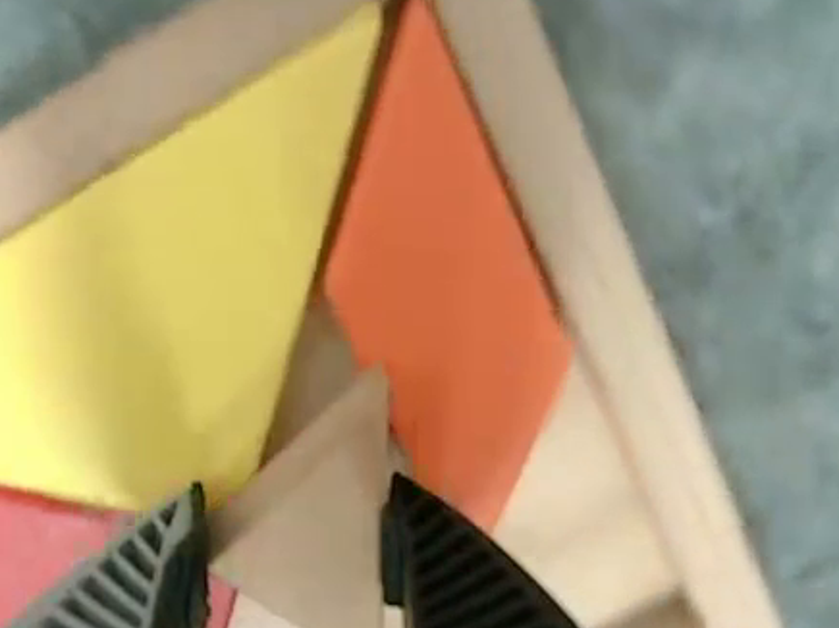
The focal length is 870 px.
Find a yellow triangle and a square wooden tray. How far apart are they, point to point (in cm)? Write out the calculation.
Yellow triangle: pixel (95, 363), depth ≈ 11.6 cm
Square wooden tray: pixel (622, 519), depth ≈ 12.6 cm
Difference across the image ≈ 7.6 cm
Depth difference = 12.6 - 11.6 = 1.0 cm
Distance = √(difference across the image² + depth difference²) = √(7.6² + 1.0²) = 7.7 cm
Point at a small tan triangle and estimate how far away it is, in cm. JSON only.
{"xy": [296, 538], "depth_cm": 11.9}
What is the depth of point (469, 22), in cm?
9.6
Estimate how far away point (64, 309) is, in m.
0.112
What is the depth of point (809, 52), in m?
0.101
